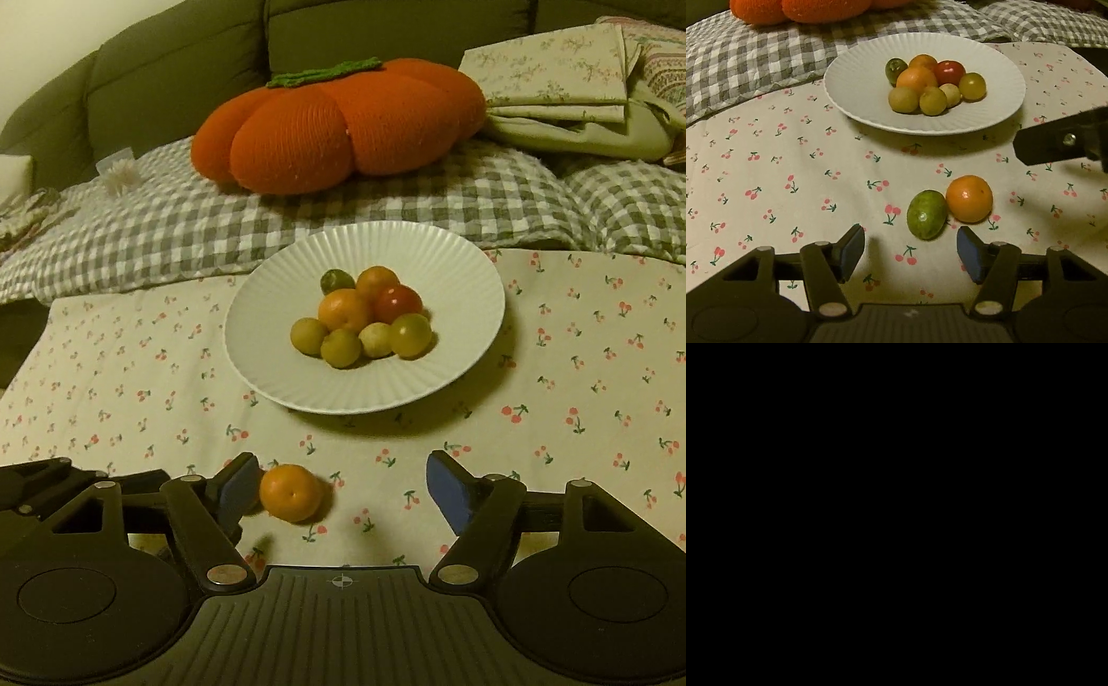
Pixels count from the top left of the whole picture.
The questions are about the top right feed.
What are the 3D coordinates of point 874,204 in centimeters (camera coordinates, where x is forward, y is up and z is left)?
(20.4, -2.6, 1.7)

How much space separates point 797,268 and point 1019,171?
196 mm

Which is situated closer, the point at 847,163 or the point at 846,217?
the point at 846,217

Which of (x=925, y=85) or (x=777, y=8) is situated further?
(x=777, y=8)

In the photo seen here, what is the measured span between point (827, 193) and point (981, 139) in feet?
0.497

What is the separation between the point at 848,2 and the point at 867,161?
22.1cm

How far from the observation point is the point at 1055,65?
0.342m

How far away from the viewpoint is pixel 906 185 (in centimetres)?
21.5

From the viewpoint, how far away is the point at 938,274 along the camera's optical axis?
166mm

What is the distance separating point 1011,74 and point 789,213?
262mm

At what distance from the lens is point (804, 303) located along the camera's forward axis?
0.153 metres

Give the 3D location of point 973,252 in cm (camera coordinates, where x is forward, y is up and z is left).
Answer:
(10.7, -3.5, -3.3)

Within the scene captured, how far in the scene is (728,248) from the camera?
0.179 m

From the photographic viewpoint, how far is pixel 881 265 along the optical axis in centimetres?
17.2

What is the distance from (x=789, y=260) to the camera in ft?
0.309

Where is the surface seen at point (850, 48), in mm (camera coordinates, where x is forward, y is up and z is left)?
(304, 154, 60)

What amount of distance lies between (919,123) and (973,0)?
47.6 cm

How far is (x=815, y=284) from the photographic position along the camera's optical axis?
0.073m

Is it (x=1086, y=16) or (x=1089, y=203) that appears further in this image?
(x=1086, y=16)

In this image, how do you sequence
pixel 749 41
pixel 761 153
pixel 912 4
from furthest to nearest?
pixel 912 4 → pixel 749 41 → pixel 761 153

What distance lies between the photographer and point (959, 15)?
381 millimetres

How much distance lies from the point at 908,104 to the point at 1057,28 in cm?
41.1

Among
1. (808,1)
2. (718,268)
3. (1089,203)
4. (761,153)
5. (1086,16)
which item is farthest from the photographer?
(1086,16)
